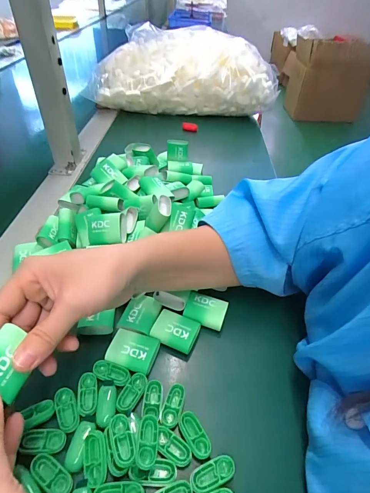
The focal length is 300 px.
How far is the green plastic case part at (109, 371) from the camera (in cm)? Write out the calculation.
Edge pixels: (92, 367), (129, 379)
True size ≈ 3.5 cm
Size in pixels = √((129 - 92)² + (379 - 367)²) = 39 px
Depth = focal length · true size / size in pixels = 300 · 3.5 / 39 = 26.9 cm
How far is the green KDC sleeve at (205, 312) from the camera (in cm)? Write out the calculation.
Edge pixels: (185, 304), (225, 317)
True size ≈ 4.4 cm
Size in pixels = √((225 - 185)² + (317 - 304)²) = 42 px
Depth = focal length · true size / size in pixels = 300 · 4.4 / 42 = 31.4 cm
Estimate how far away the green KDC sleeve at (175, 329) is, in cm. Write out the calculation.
Edge pixels: (155, 322), (196, 340)
True size ≈ 4.5 cm
Size in pixels = √((196 - 155)² + (340 - 322)²) = 45 px
Depth = focal length · true size / size in pixels = 300 · 4.5 / 45 = 30.0 cm
